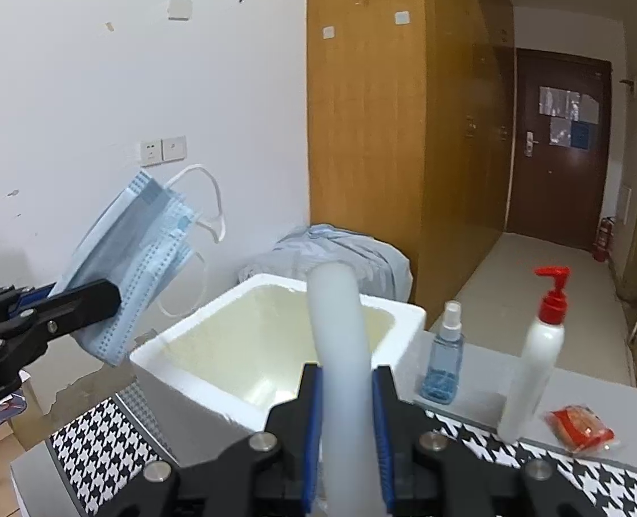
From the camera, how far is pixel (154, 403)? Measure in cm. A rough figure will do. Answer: Somewhere near 23 centimetres.
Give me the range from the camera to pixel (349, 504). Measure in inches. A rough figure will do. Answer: About 4 inches.
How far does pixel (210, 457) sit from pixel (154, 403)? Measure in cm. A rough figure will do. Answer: About 6 centimetres.
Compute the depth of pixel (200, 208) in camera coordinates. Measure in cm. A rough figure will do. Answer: About 125 centimetres.
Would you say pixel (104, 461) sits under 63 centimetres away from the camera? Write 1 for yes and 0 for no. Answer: 1
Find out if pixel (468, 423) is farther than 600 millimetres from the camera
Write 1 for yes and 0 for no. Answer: 0
